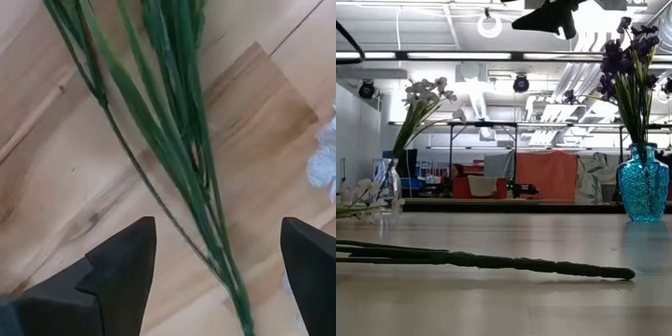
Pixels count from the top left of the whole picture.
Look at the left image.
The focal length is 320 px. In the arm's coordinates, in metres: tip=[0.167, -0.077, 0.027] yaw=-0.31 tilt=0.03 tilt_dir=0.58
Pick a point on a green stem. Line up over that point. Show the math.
Green stem: pixel (171, 146)
Spot straight below the gripper: (213, 188)
Gap right in the picture ≈ -0.018 m
Gap up in the picture ≈ 0.021 m
Picture right, in the arm's axes = (cos(yaw), sin(yaw)) = (cos(-0.31), sin(-0.31)) = (0.952, -0.305)
Picture up, in the arm's axes = (-sin(yaw), cos(yaw)) = (0.305, 0.952)
Move = gap right × picture right + gap up × picture up = -0.018 × (0.952, -0.305) + 0.021 × (0.305, 0.952) = (-0.011, 0.025) m
Goal = tip + move = (0.167, -0.077) + (-0.011, 0.025) = (0.156, -0.052) m
Length of the move = √((-0.011)² + 0.025²) = 0.027 m
Lined up to begin with (within 0.02 m)? 0.027 ≥ 0.02, so no
